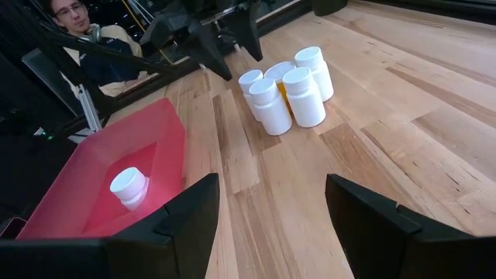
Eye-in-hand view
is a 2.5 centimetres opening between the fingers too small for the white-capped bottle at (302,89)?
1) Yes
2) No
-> 1)
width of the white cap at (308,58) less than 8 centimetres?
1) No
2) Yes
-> 2)
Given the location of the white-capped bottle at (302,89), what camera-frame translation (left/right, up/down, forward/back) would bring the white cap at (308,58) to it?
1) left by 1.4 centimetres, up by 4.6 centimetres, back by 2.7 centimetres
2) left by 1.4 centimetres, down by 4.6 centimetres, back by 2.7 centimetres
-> 2)
